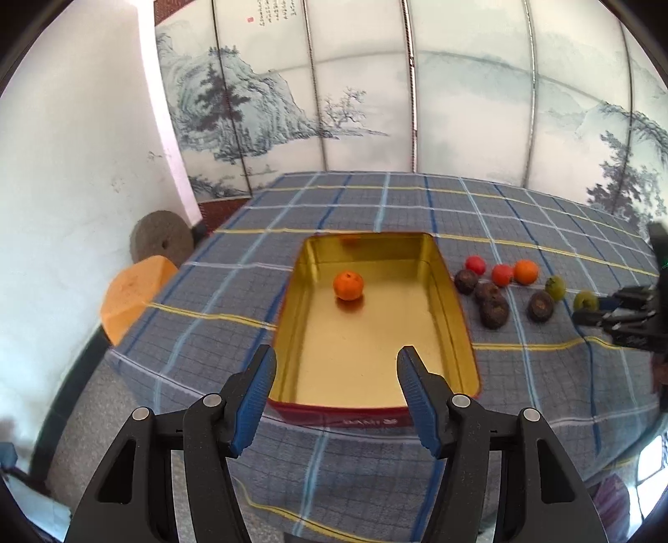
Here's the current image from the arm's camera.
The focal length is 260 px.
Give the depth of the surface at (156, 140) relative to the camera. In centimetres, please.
Roughly 119.1 centimetres from the viewpoint.
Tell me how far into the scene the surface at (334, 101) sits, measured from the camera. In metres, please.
About 0.953 metres from the camera.
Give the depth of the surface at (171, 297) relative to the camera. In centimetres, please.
Roughly 36.1 centimetres.
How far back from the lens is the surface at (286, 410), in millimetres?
Roughly 181 millimetres from the viewpoint.
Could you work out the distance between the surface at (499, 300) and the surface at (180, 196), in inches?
It comes to 76.2 inches.
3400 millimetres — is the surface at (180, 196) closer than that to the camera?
Yes.
